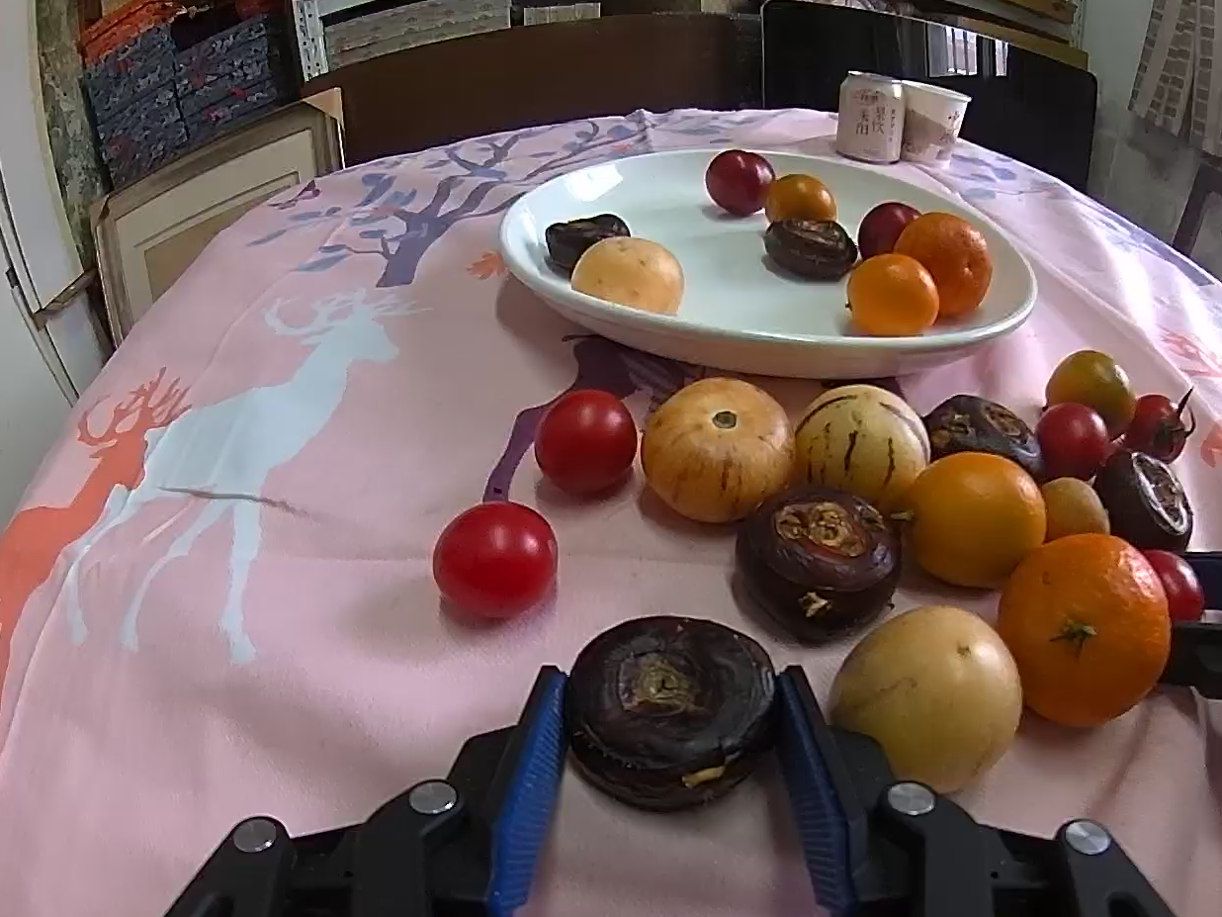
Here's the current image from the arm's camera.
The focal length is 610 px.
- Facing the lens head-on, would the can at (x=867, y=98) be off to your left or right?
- left
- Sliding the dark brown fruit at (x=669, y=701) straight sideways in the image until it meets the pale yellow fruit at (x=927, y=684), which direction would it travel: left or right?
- right
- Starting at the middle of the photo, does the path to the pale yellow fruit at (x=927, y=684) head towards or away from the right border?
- towards
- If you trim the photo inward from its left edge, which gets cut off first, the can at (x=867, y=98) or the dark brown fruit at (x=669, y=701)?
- the dark brown fruit
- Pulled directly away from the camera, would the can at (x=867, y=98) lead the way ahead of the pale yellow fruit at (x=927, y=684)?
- yes
